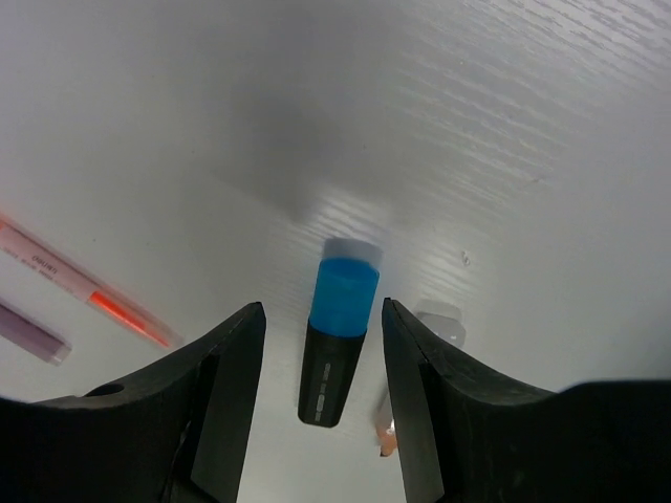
**left shift needed to align gripper with the purple marker seen at (17,329)?
(1) Yes (2) No**
(1)

**Which way, and how far, should the hand shift sideways to be centered on the blue-capped marker seen at (346,287)?**
0.009 m to the right.

**Tell me the distance from the viewpoint to the purple marker seen at (17,329).
(1) 0.415 m (2) 0.217 m**
(2)

**Approach-axis distance from fingertips to the orange highlighter, please.
(1) 0.046 m (2) 0.100 m**
(1)

**How far is the orange highlighter displaced sideways from the gripper fingers?
(1) 0.145 m to the left (2) 0.145 m to the right**
(1)

